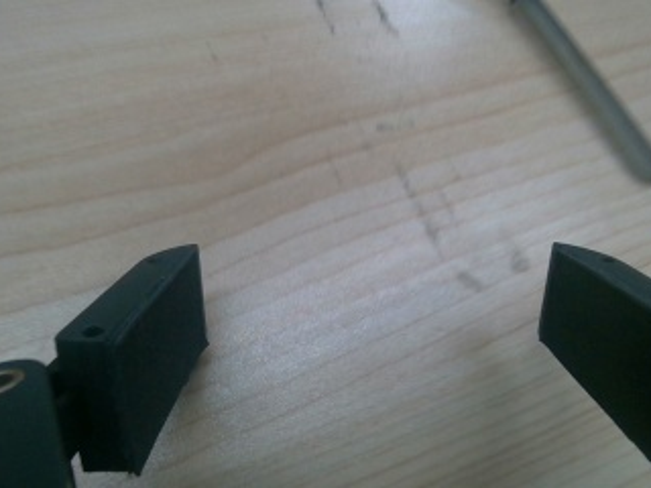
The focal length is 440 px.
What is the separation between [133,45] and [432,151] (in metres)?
0.106

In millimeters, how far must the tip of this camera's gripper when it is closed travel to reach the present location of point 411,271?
16

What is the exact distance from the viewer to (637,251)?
130 mm

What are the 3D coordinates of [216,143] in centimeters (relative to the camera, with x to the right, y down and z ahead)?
(-3.3, -3.0, 13.4)

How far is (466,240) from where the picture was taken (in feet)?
0.415

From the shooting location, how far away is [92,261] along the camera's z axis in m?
0.115

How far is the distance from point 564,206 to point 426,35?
0.080 meters

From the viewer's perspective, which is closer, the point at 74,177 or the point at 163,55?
the point at 74,177

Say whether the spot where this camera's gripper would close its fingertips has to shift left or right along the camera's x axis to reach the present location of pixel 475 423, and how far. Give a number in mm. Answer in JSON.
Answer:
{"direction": "right", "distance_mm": 26}

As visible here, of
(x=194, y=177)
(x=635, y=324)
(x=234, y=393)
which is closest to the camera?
(x=635, y=324)

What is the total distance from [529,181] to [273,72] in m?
0.091

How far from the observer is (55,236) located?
0.117 metres

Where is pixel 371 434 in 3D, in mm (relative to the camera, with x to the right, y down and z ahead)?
(11, 45, 104)

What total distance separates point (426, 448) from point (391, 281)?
0.138 ft

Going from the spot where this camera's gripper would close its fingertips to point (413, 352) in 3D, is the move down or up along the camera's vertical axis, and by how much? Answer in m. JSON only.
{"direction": "down", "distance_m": 0.020}

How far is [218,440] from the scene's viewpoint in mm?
101

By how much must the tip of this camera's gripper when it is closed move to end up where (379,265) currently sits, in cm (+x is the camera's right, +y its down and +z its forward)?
(0.5, -0.2, 0.9)

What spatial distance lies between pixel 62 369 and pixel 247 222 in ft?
0.221

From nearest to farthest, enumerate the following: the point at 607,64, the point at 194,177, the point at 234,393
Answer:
1. the point at 234,393
2. the point at 194,177
3. the point at 607,64

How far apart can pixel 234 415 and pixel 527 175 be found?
0.111 metres

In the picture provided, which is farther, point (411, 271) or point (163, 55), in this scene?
point (163, 55)

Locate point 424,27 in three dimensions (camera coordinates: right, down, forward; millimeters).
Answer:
(37, -81, 164)

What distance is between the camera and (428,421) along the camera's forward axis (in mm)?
106

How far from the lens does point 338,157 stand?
0.445ft

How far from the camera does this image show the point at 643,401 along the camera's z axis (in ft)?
0.234

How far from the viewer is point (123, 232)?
119mm

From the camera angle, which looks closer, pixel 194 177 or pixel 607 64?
pixel 194 177
